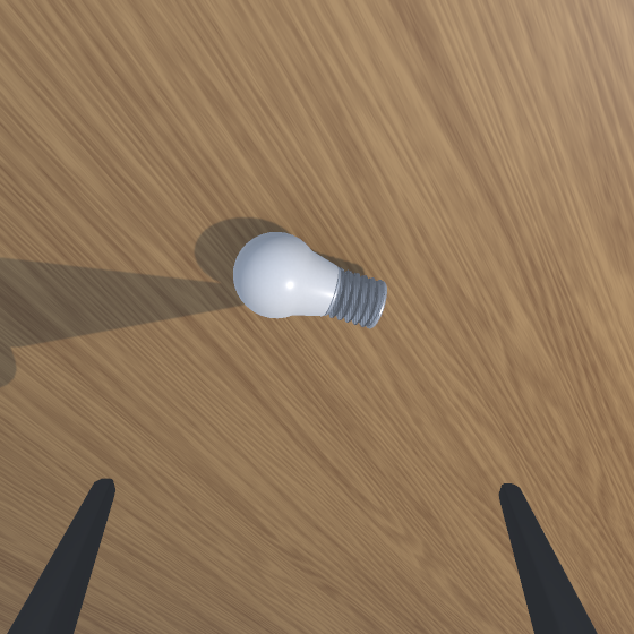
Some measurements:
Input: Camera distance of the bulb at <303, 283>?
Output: 17.3 centimetres
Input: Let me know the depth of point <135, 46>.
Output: 15.5 centimetres
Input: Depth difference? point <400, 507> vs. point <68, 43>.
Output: 12.8 centimetres
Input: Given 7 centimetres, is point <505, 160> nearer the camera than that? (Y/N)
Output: N
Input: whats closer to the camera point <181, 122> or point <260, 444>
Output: point <181, 122>
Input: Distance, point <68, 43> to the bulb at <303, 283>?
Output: 9.1 centimetres
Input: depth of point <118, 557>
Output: 31.5 centimetres
